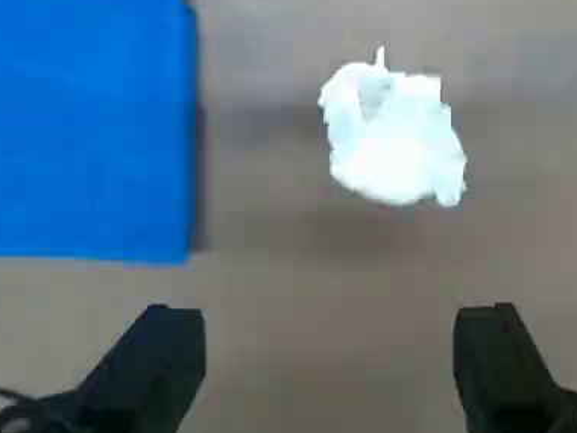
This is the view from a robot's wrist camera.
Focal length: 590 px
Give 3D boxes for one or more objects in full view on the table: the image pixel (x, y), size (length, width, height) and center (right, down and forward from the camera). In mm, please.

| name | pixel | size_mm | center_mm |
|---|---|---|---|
| crumpled white tissue | [392, 139] | [93, 84, 36] | [66, -55, 369] |

